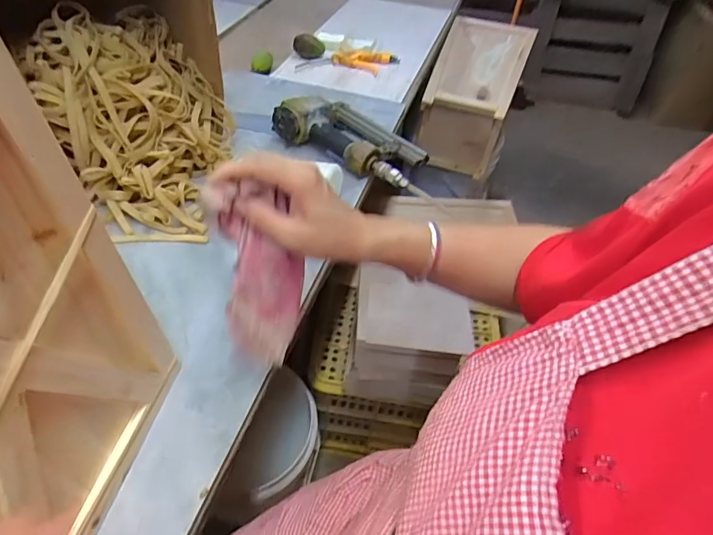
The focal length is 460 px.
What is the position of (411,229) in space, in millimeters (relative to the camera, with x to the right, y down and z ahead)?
(49, -35, 431)

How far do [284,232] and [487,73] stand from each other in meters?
1.061

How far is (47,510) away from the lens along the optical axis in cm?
32.0

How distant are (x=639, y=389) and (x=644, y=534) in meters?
0.056

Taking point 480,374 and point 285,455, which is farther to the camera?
point 285,455

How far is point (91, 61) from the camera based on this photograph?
1.971 ft

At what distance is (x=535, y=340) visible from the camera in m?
0.267

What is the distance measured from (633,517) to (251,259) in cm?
30.9

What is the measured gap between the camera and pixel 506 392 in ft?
0.851

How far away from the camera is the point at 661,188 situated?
0.291 metres

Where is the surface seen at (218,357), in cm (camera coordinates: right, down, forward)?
(-16.0, 10.3, 52.2)

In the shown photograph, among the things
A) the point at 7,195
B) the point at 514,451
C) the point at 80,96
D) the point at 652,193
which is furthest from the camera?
the point at 80,96

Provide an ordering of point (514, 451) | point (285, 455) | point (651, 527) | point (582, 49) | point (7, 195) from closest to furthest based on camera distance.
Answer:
point (651, 527), point (514, 451), point (7, 195), point (285, 455), point (582, 49)

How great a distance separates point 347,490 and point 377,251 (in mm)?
256

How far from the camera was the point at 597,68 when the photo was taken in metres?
2.237

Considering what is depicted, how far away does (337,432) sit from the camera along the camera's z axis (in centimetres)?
107.8

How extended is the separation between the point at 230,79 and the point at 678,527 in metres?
0.916

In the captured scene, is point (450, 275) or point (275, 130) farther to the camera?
point (275, 130)

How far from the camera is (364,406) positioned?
96.4cm

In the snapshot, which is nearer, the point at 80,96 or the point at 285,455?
the point at 80,96

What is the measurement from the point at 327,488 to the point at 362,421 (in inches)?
20.82

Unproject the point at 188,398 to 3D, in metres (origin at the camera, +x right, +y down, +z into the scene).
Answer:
(-0.178, 0.137, 0.475)

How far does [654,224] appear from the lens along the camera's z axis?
0.272 metres
